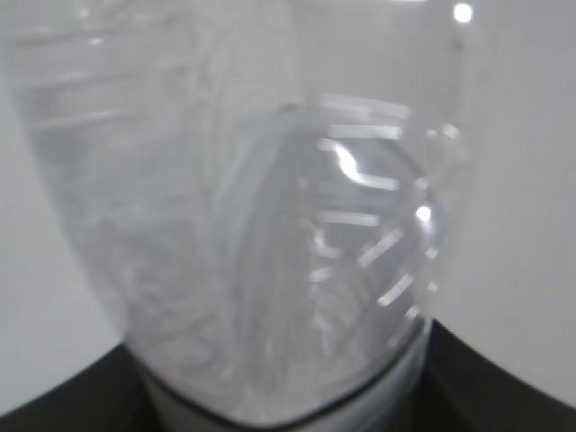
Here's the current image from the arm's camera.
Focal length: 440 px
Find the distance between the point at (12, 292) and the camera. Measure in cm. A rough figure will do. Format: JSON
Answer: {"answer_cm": 30}
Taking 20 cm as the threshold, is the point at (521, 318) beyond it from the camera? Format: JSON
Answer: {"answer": true}
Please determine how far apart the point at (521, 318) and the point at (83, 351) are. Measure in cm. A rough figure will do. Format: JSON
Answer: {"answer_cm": 34}
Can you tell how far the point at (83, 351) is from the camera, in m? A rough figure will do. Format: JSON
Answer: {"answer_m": 0.37}
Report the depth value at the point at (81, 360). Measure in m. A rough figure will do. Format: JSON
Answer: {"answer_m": 0.37}
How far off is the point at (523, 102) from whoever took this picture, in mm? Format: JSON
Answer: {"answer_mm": 336}
